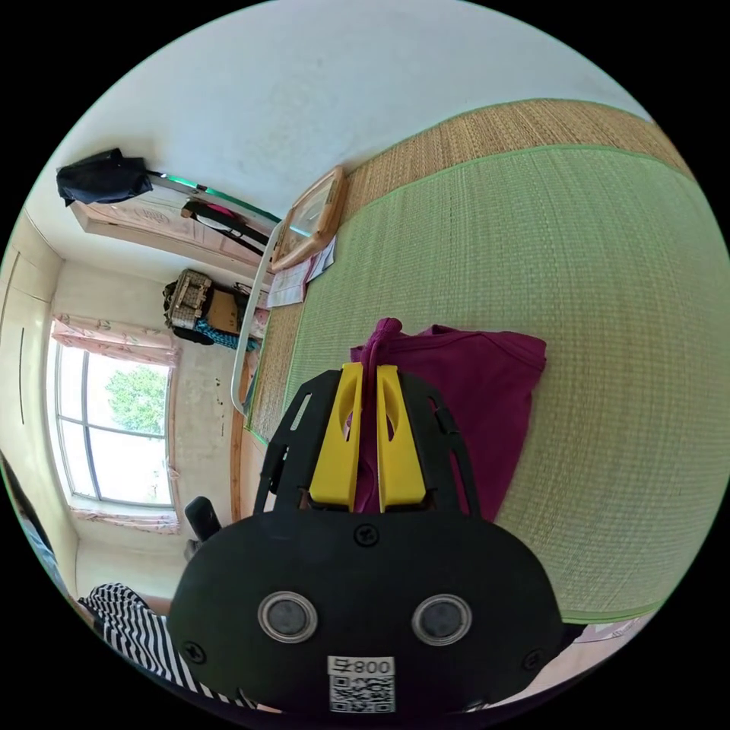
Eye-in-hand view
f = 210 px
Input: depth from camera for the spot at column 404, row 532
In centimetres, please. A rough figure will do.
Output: 4 cm
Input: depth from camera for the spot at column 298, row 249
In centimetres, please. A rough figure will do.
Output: 58 cm
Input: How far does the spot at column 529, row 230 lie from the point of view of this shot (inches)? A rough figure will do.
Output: 8 in
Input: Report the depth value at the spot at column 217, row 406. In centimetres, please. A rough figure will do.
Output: 231 cm
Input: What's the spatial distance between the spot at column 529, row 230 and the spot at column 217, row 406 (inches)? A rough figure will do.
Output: 121 in
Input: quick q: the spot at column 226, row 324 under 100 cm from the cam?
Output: no
